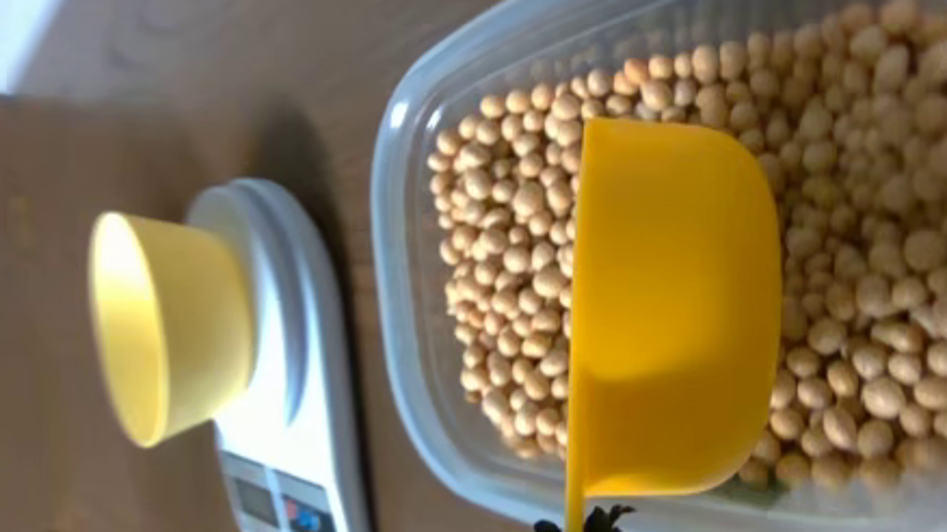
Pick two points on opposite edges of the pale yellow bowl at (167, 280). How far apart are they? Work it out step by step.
Actual span ≈ 10.0 cm
Edges: (161, 222), (184, 428)
Apparent span = √((184 - 161)² + (428 - 222)²) = 207 px
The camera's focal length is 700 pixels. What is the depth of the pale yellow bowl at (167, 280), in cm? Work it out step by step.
Distance from the camera = focal length · actual span / apparent span = 700 · 10.0 / 207 = 33.8 cm
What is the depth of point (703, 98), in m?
0.145
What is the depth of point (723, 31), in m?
0.136
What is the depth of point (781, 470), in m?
0.137
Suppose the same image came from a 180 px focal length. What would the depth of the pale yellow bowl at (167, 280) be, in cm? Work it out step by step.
Distance from the camera = focal length · actual span / apparent span = 180 · 10.0 / 207 = 8.7 cm
